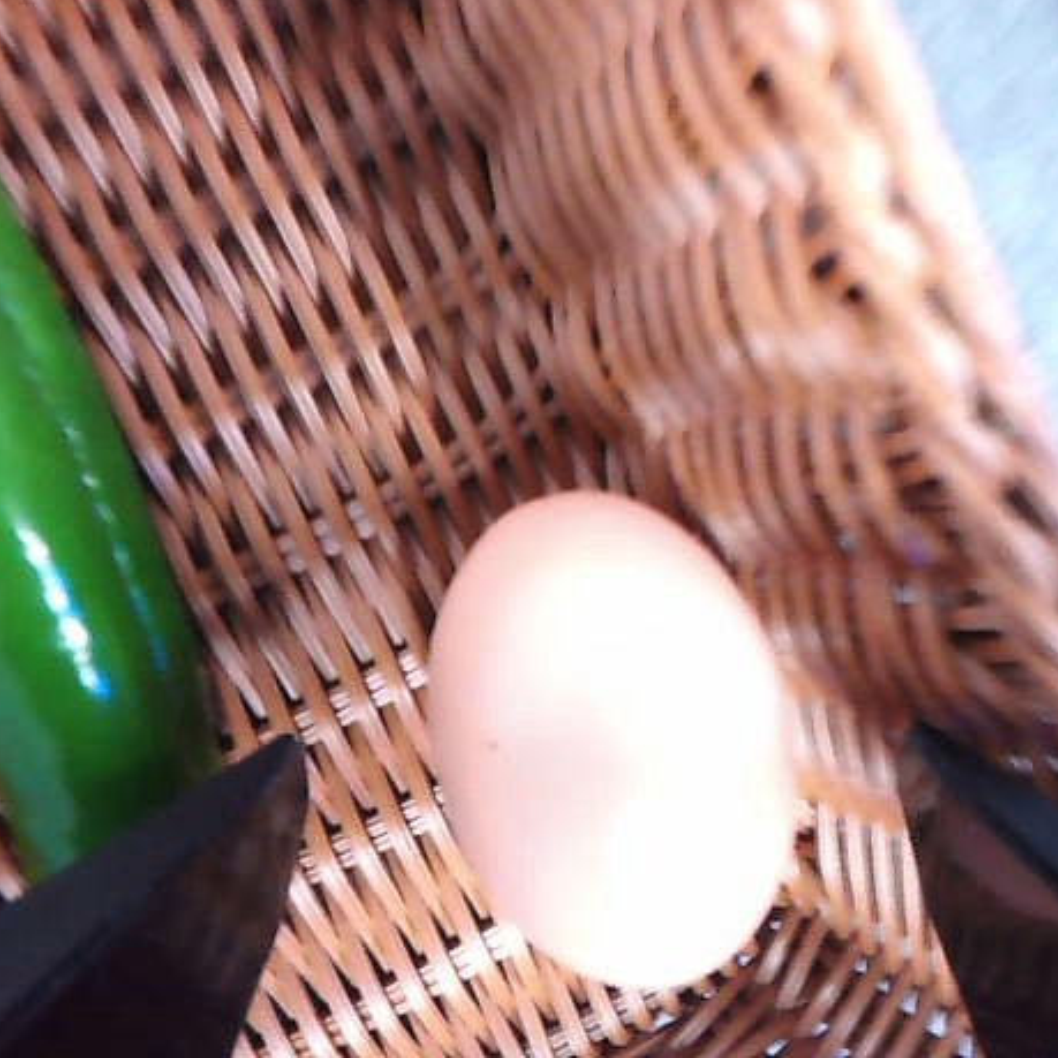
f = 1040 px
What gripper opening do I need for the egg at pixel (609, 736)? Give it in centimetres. 4.5 centimetres.
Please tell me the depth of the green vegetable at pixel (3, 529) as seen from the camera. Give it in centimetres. 11.0 centimetres.
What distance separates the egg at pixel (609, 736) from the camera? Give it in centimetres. 11.9 centimetres.
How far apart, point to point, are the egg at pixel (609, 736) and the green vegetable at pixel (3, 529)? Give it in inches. 2.7 inches.
